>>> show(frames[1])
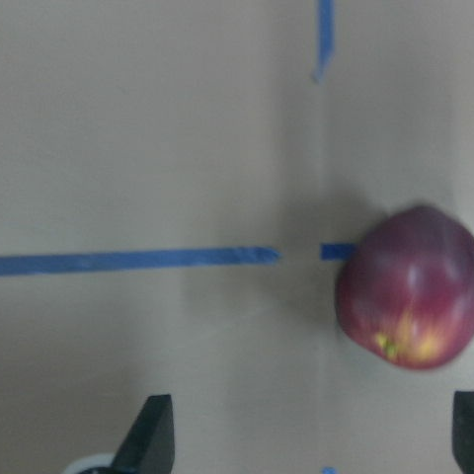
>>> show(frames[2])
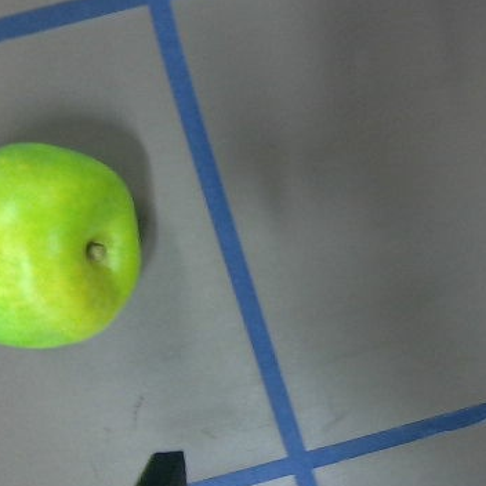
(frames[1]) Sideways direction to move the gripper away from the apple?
left
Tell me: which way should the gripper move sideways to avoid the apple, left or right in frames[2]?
right
